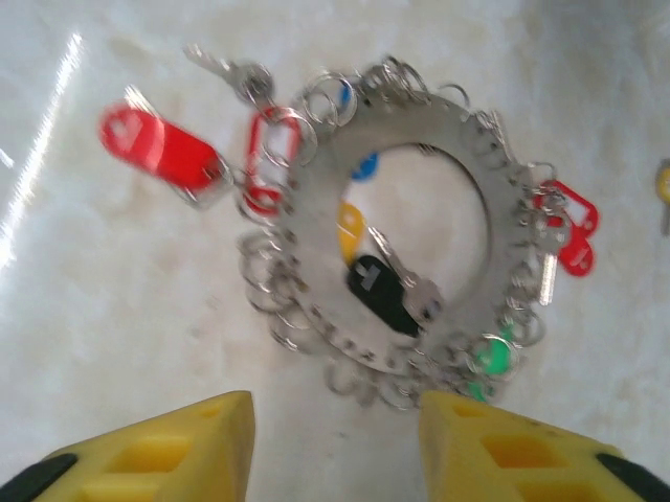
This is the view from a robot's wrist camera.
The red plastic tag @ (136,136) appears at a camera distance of 16.4 centimetres.
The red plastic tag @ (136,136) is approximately 2.2 centimetres in width.
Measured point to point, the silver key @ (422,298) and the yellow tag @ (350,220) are 5.3 centimetres apart.
